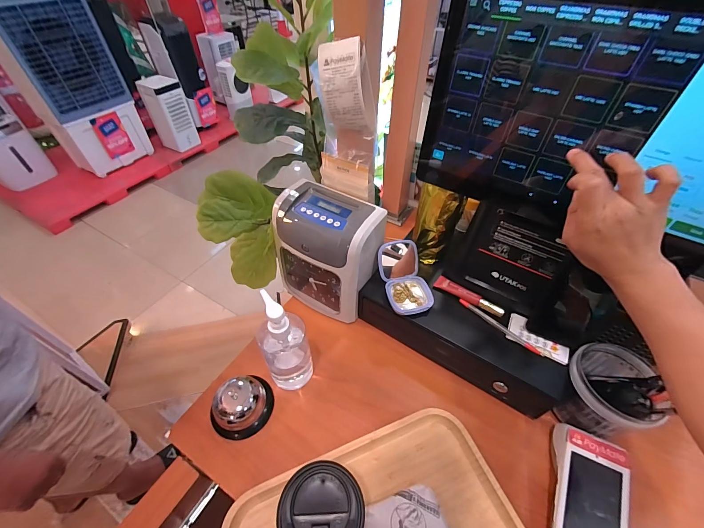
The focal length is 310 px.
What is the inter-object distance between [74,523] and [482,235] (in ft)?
5.21

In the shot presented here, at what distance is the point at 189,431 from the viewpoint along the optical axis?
47.0cm

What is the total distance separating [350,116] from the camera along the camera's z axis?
0.44 meters

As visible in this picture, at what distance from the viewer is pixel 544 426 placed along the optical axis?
19.11 inches

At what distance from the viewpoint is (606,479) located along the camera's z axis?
1.317 feet

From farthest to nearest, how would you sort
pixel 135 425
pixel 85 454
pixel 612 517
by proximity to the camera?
pixel 135 425 > pixel 85 454 > pixel 612 517

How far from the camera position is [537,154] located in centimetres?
37.0

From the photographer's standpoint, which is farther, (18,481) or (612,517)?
(18,481)

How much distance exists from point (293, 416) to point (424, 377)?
0.23m

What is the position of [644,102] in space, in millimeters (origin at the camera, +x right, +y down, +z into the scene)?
(285, -157, 301)

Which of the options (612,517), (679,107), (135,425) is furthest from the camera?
(135,425)

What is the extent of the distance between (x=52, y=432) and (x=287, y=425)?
1.711 feet

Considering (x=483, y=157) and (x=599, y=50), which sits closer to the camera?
(x=599, y=50)

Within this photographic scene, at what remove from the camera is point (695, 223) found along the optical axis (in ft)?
1.06

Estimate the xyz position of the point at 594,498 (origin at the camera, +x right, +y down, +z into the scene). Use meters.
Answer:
(0.309, 0.299, 0.394)

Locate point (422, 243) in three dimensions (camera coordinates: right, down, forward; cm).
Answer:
(12.9, -3.7, 56.8)

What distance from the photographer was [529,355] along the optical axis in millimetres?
478

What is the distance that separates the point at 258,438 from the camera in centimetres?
47.6

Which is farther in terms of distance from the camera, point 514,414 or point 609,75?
point 514,414

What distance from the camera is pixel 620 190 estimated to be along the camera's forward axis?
0.29 m

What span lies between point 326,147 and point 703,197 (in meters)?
0.46

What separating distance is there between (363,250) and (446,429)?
30.1 centimetres

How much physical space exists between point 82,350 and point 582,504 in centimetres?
192.2
